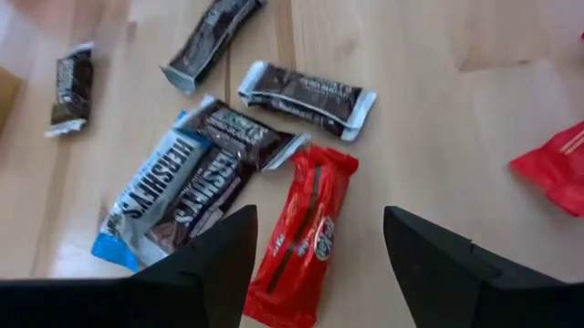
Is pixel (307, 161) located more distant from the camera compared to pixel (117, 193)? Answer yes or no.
No.
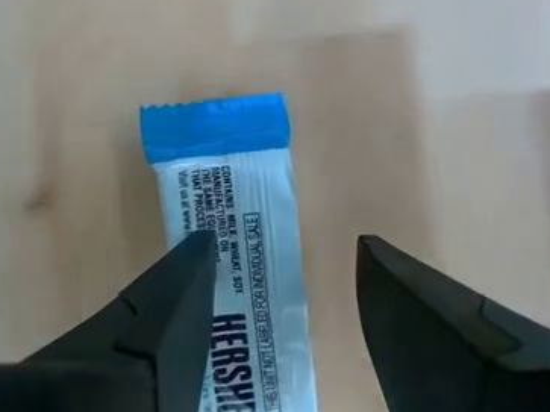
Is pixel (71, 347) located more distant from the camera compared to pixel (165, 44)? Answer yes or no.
No.
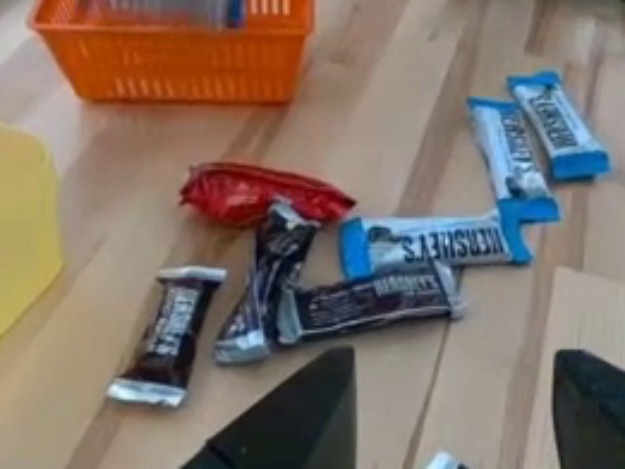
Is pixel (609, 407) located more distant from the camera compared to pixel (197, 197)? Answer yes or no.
No.
